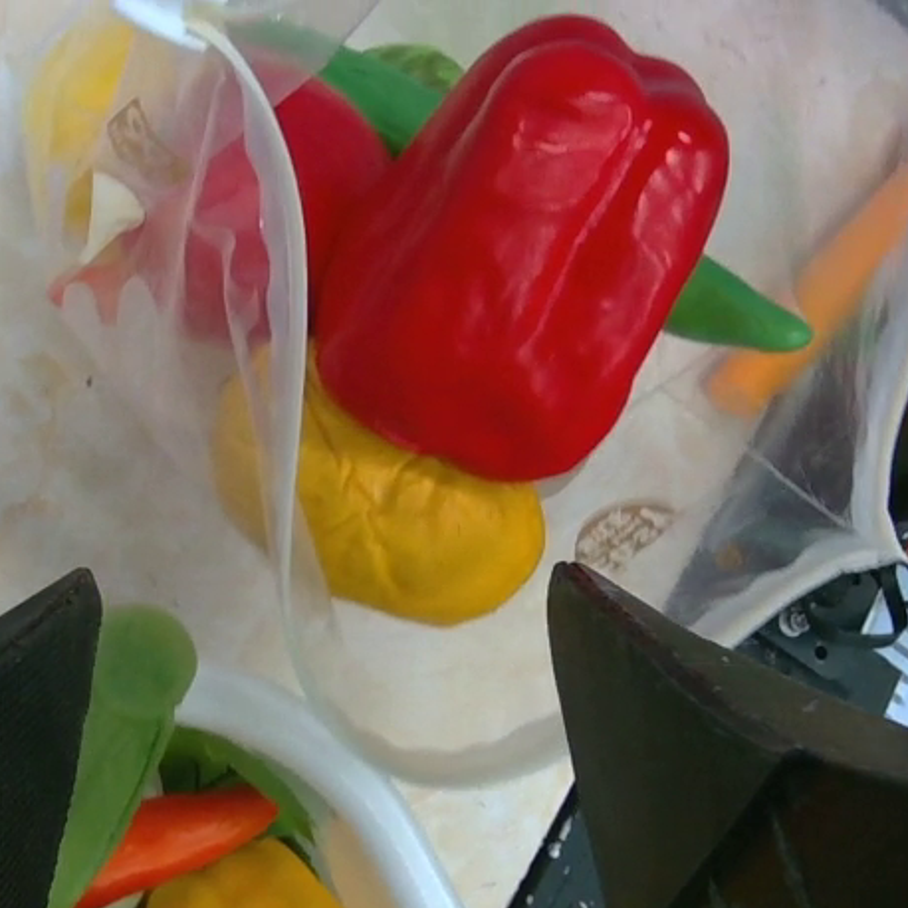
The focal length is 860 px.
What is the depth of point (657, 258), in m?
0.154
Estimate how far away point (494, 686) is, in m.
0.362
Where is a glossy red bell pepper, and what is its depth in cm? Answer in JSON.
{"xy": [522, 244], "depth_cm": 15.2}
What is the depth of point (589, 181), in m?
0.147
